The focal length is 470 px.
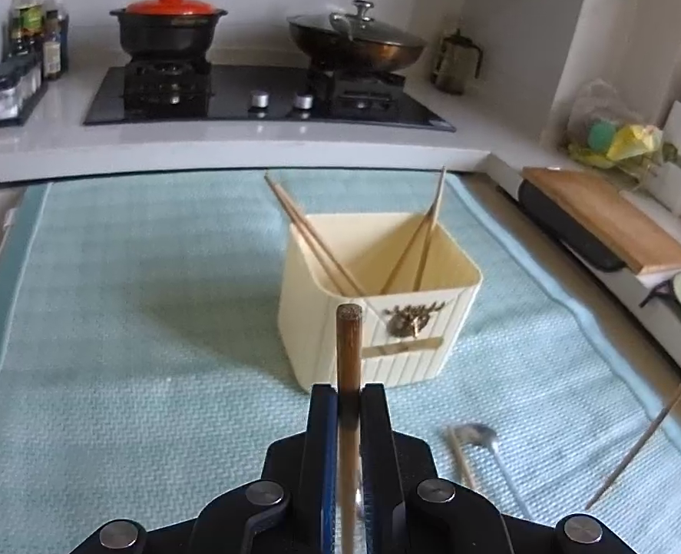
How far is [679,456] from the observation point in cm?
43.6

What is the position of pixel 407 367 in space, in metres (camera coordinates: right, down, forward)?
(0.065, 0.089, 0.457)

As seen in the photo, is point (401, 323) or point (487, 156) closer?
point (401, 323)

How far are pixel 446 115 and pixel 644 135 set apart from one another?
1.569ft

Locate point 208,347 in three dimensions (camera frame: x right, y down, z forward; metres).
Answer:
(-0.135, 0.072, 0.470)

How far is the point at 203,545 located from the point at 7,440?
399mm

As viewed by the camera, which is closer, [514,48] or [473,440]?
[473,440]

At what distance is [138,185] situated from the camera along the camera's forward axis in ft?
2.27

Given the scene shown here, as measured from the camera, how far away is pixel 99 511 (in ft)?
1.01

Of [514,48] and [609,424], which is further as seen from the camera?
[514,48]

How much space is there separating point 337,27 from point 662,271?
0.73 metres

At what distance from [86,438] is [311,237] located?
0.28 meters

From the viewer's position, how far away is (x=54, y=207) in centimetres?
61.3

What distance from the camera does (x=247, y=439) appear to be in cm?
39.5

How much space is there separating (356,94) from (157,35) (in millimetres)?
454

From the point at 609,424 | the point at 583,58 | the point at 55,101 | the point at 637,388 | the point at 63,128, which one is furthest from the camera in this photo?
the point at 583,58

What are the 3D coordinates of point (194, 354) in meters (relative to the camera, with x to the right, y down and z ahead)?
(-0.147, 0.078, 0.459)

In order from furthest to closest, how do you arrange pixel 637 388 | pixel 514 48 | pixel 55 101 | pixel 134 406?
pixel 514 48 > pixel 55 101 > pixel 637 388 > pixel 134 406

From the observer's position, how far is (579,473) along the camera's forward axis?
411mm

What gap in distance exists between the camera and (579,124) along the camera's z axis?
99.8 cm

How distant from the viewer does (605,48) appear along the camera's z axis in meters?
0.95

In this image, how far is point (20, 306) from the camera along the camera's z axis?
17.95 inches

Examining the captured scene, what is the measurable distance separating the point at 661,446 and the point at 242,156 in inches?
29.46
